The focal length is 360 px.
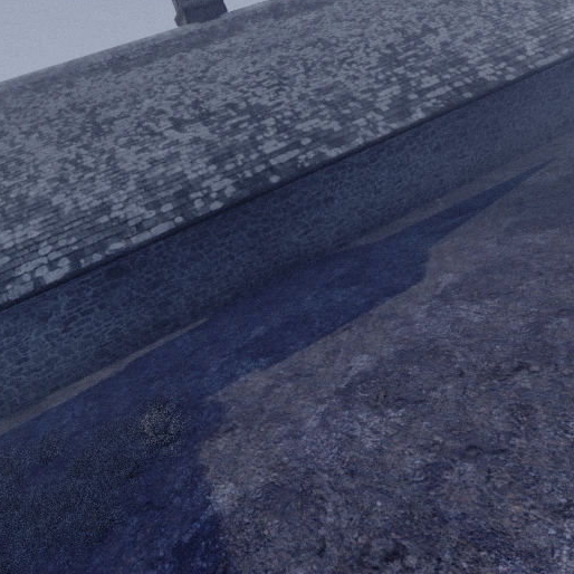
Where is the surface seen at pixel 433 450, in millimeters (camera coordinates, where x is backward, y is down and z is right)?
(-4551, 2124, 1892)

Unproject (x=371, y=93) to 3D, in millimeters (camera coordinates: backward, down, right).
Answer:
(-13512, -6855, 2975)

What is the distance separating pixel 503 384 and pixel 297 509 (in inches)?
133

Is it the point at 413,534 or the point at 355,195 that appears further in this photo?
the point at 355,195

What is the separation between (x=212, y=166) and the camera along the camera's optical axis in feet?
37.6

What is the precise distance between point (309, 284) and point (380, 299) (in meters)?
2.77

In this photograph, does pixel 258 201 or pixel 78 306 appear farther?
pixel 258 201

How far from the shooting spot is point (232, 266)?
37.3 ft

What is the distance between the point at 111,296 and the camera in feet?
33.0

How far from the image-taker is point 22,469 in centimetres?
682

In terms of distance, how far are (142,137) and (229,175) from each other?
11.1ft

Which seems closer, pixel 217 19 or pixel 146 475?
pixel 146 475

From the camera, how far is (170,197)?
10797mm

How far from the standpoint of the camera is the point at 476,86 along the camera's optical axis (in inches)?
543

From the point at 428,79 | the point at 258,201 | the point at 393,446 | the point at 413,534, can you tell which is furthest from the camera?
the point at 428,79

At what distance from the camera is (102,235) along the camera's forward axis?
10.0 m

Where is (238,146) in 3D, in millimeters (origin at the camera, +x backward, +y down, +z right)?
(-11904, -4488, -1598)

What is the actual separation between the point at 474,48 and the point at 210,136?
11.0 m

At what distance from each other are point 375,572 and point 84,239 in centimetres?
1017

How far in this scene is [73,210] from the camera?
10.4 m

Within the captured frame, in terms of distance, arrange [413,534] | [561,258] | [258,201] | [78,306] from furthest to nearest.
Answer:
[258,201], [78,306], [561,258], [413,534]

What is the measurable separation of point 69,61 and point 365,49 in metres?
11.3

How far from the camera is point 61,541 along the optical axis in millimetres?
4669
